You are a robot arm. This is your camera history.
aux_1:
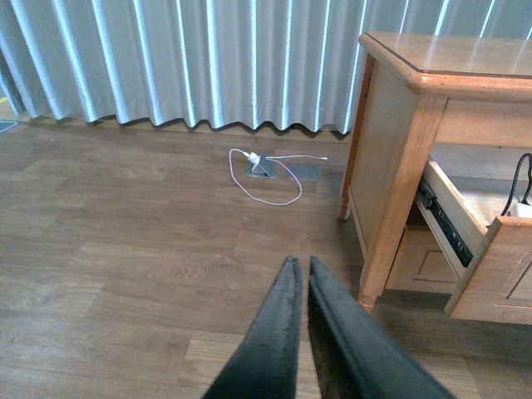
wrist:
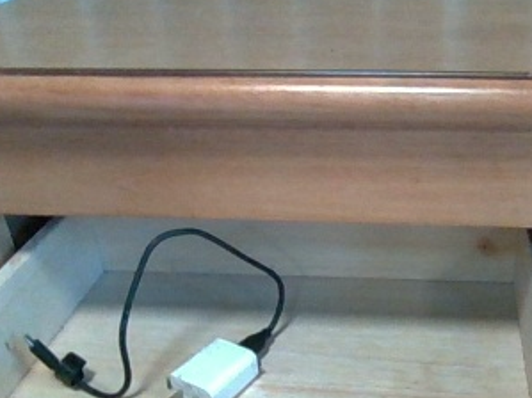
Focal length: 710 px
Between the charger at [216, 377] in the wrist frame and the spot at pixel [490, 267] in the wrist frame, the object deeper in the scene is the spot at pixel [490, 267] in the wrist frame.
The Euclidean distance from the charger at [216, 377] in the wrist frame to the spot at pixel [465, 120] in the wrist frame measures 21.7 cm.
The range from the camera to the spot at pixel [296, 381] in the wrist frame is 45.7 cm.
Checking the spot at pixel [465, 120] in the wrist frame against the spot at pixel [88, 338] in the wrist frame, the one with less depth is the spot at pixel [465, 120] in the wrist frame.
